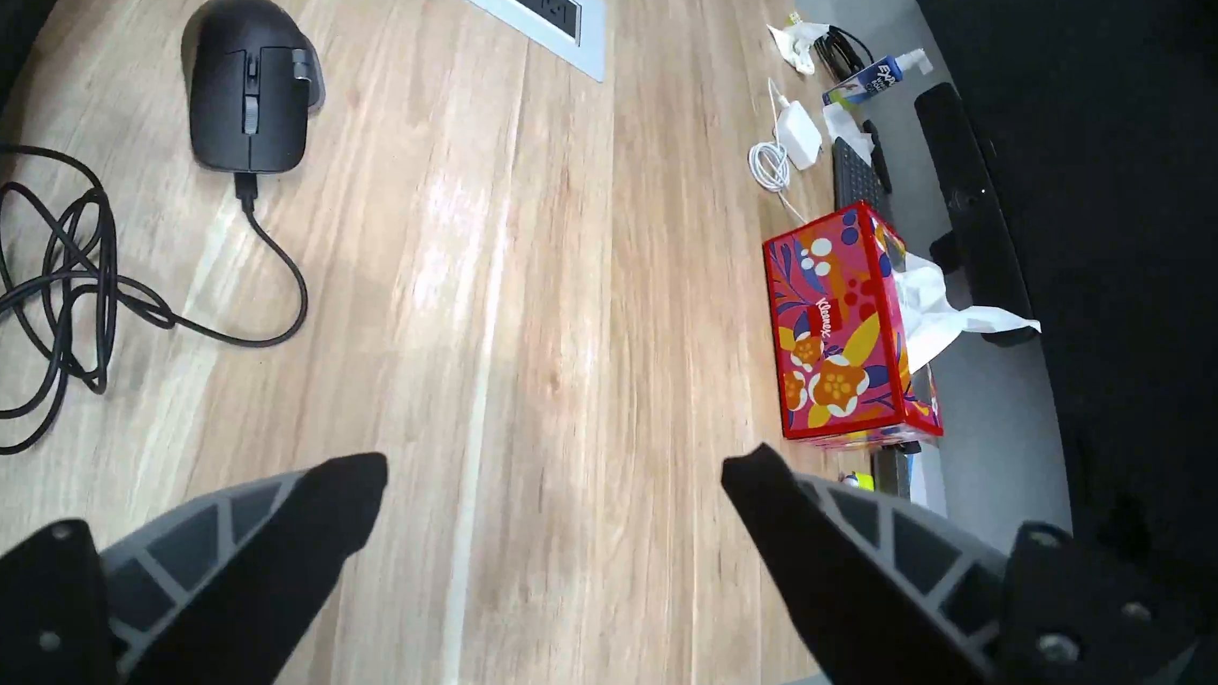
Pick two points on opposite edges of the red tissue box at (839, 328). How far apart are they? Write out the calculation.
Actual span ≈ 12.1 cm
Endpoints: (775, 339), (901, 319)
Span in pixels = √((901 - 775)² + (339 - 319)²) = 128 px
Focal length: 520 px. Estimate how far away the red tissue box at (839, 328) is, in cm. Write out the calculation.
Depth = focal length × actual span / span in pixels = 520 × 12.1 / 128 = 49.2 cm
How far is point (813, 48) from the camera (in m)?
0.981
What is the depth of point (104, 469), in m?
0.195
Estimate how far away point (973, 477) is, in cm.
72.5
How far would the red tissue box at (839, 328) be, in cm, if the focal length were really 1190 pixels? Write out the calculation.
Depth = focal length × actual span / span in pixels = 1190 × 12.1 / 128 = 112.5 cm
